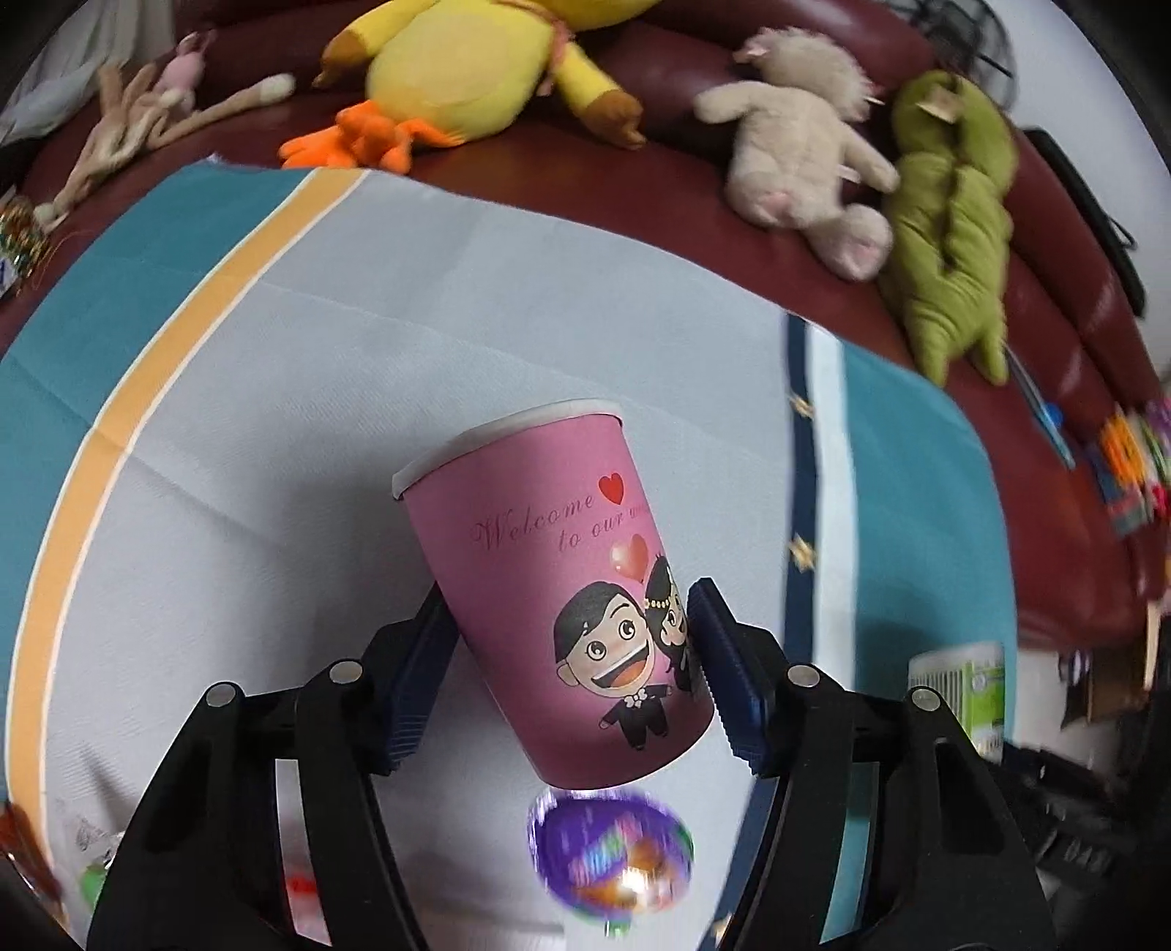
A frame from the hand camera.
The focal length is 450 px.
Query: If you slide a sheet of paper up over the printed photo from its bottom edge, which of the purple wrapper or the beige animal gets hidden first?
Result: the purple wrapper
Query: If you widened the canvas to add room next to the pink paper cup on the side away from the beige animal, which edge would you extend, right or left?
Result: left
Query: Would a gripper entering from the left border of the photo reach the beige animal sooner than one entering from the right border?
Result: no
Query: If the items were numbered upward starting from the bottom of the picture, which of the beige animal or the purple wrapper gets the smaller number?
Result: the purple wrapper
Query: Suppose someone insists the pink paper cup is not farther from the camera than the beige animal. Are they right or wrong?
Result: right
